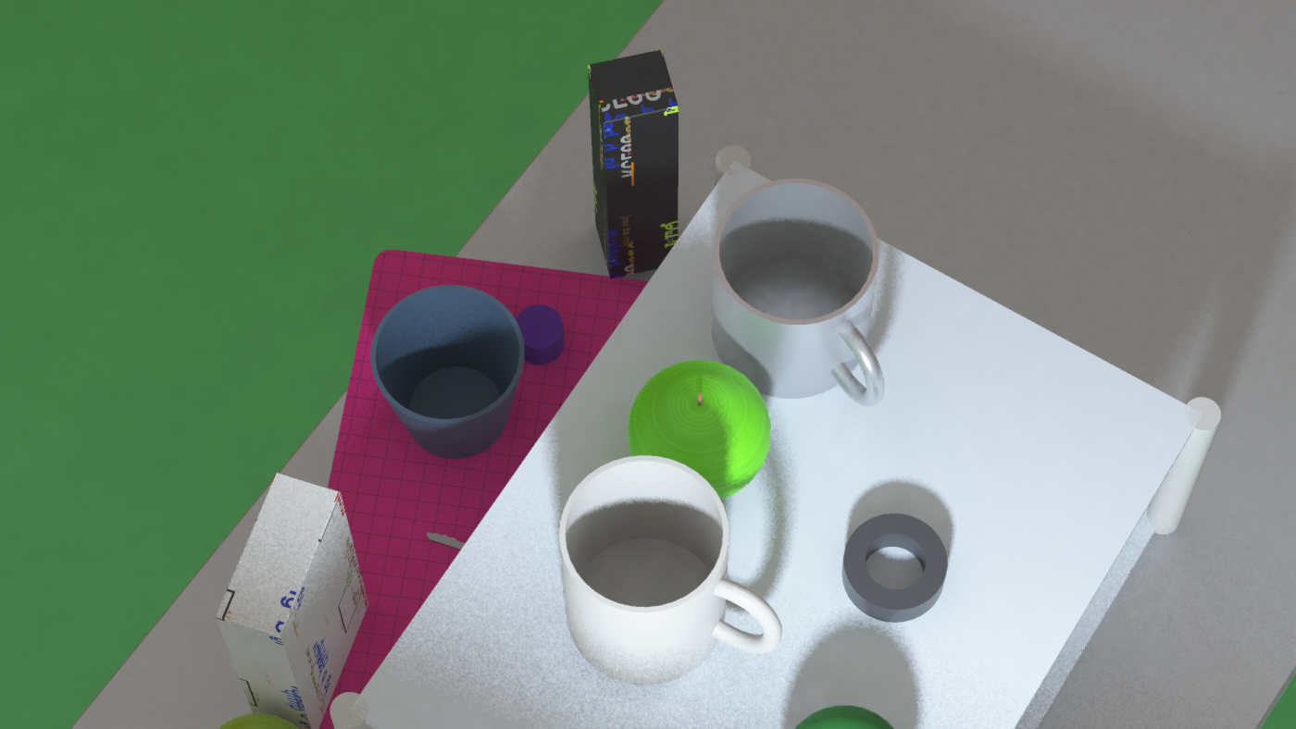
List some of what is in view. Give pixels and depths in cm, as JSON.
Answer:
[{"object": "box", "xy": [634, 161], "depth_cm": 174.7}, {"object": "cylinder", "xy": [541, 334], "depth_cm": 183.3}]

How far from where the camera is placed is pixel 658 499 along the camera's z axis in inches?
62.27

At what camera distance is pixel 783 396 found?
5.475ft

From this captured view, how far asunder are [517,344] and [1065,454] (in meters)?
0.33

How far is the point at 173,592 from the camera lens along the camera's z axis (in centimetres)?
259.1

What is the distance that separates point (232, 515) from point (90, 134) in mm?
409

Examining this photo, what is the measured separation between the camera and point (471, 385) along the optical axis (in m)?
1.84

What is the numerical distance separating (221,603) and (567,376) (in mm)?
324

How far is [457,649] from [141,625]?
1.02m

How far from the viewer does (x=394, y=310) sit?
177.5 cm

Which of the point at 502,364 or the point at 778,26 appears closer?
the point at 502,364

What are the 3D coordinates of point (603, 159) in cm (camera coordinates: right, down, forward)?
(-2.6, -11.8, 175.0)

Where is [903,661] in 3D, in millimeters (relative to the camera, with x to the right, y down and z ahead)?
(136, 158, 1605)

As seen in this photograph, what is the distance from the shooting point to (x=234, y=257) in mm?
2729

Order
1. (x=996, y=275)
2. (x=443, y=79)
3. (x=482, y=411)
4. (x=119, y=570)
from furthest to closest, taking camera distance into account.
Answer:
(x=443, y=79) → (x=119, y=570) → (x=996, y=275) → (x=482, y=411)

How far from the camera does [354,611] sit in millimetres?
1750

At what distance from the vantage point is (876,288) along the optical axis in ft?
5.58
